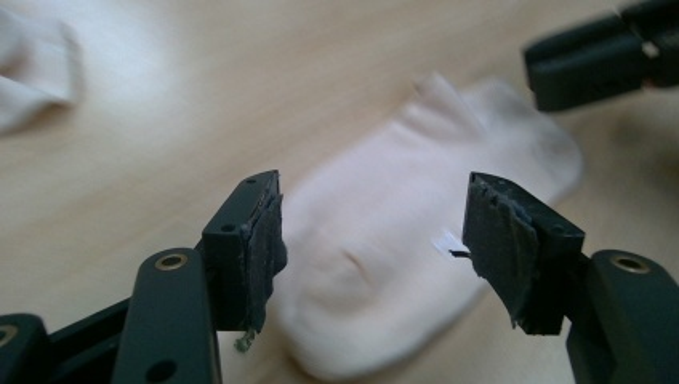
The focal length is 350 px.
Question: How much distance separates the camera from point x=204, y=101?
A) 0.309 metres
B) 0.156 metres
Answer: B

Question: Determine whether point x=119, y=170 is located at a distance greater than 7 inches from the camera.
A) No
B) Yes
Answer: A

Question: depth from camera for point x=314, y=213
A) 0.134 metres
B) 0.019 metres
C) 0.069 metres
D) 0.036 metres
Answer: A

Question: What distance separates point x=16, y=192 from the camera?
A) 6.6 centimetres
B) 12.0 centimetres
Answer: B

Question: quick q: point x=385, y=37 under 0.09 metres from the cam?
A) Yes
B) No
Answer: B

